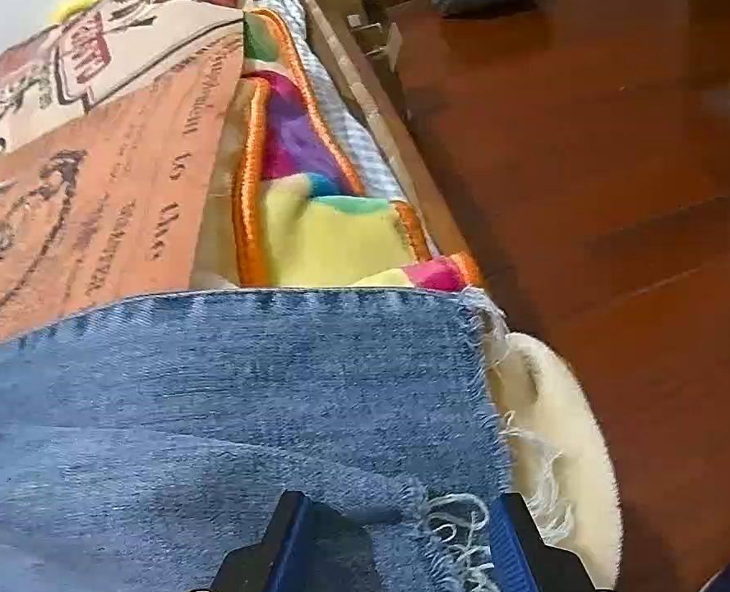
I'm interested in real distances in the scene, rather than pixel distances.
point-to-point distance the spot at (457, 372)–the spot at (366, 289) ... 0.039m
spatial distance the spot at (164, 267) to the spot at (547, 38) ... 1.318m
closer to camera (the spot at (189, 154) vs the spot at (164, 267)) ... the spot at (164, 267)
